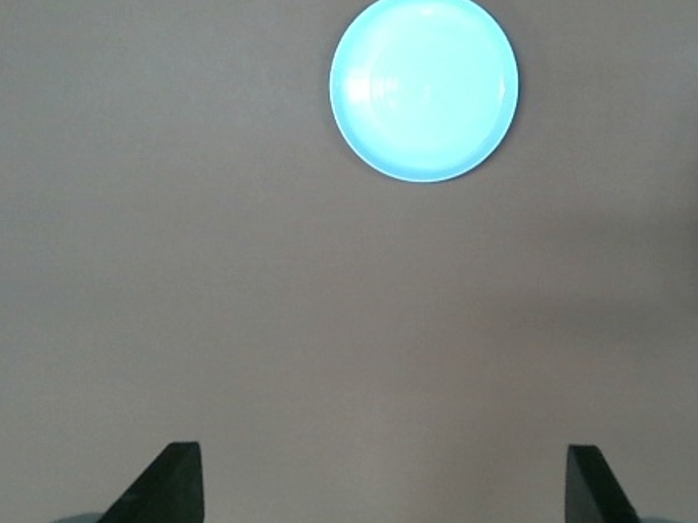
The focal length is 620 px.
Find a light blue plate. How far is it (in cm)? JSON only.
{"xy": [423, 78], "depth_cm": 61.6}
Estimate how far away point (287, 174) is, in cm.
64.6
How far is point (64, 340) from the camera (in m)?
0.69
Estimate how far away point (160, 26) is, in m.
0.62
